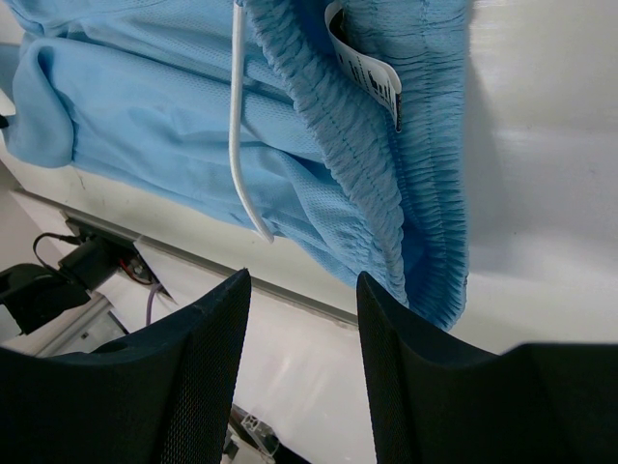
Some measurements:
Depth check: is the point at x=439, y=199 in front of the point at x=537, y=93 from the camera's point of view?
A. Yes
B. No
B. No

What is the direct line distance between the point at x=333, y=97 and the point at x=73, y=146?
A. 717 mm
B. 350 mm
B. 350 mm

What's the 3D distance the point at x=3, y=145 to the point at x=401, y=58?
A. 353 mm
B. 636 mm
B. 636 mm

